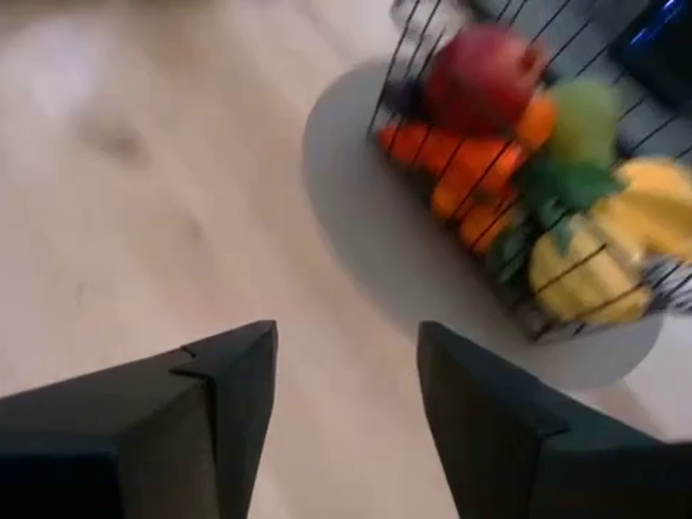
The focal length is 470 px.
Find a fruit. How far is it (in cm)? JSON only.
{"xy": [488, 65], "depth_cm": 32.6}
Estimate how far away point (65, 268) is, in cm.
30.2
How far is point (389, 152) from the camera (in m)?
0.428
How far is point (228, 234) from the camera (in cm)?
34.7
